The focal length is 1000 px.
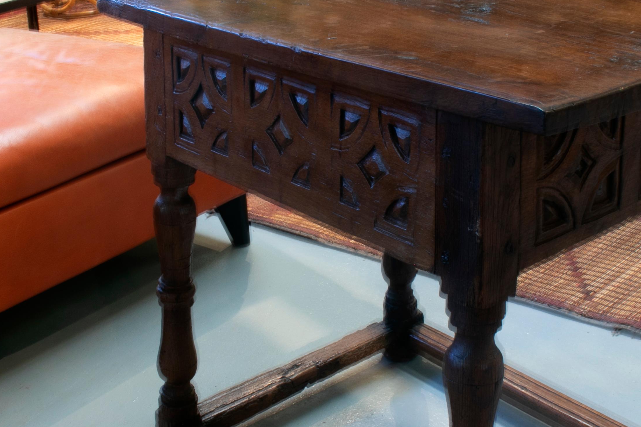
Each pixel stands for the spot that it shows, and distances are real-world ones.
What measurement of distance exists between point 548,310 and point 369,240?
1.05 meters

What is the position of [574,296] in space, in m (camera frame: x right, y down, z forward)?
(0.54, 0.18, 2.10)

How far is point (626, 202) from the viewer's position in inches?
43.7

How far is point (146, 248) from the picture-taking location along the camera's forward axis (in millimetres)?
2446

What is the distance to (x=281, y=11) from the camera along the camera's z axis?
1239 mm

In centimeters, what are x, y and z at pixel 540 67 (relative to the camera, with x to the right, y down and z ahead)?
(21, -14, 97)

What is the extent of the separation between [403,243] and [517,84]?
9.0 inches

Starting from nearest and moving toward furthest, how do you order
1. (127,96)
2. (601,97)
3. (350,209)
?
(601,97)
(350,209)
(127,96)

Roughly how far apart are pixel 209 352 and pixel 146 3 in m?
0.85

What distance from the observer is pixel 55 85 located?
2153 millimetres

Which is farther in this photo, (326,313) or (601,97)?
(326,313)

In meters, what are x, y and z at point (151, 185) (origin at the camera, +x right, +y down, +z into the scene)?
(-0.36, -0.06, 2.15)

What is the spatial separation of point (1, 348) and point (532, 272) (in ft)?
3.74

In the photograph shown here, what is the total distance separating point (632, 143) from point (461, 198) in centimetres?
23

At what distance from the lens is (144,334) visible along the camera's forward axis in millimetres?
2049

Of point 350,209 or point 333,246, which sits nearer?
point 350,209

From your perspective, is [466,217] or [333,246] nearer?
[466,217]

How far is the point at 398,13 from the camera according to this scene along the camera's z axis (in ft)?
3.96

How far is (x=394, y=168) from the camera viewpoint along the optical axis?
3.46 ft

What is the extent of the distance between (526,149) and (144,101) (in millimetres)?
737

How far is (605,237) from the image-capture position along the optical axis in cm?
238

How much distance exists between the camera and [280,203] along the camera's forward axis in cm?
125

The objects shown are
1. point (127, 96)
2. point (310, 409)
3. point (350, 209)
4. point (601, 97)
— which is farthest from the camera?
point (127, 96)
